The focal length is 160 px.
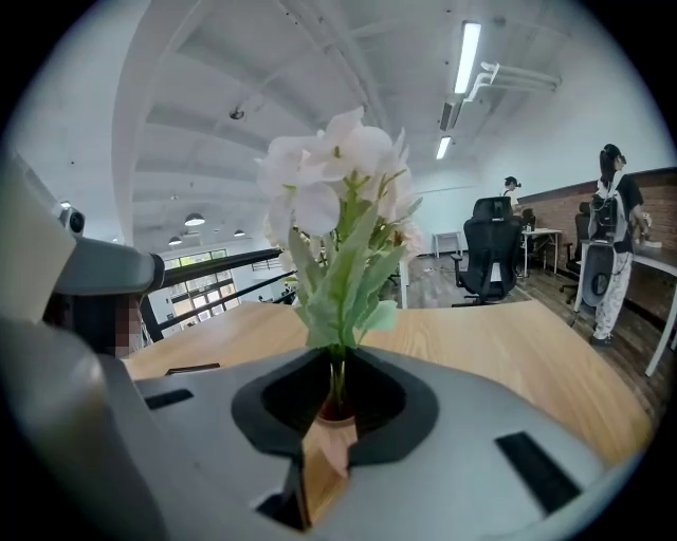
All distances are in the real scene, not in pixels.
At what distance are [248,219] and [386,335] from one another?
790.7 cm

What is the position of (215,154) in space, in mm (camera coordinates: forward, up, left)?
(2691, 2665, 2905)

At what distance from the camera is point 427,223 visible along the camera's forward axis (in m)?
4.538

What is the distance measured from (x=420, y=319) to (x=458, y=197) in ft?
17.905

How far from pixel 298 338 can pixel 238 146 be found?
14.358ft

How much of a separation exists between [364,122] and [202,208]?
6.101m

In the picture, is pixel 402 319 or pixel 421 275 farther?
pixel 421 275

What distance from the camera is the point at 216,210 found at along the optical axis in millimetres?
5301

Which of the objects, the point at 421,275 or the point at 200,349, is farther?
the point at 421,275

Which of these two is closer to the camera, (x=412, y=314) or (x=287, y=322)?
(x=412, y=314)

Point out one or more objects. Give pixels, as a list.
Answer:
- green stems (336, 372)

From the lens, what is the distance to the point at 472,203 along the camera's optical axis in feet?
12.376

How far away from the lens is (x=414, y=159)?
4.260 meters

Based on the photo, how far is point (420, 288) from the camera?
2.358 m

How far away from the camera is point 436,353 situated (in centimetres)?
24.5

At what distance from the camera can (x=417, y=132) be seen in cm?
293.0

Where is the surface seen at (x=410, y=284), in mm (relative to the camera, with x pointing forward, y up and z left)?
(2639, -289, -1250)

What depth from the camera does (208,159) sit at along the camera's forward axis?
272.1 cm
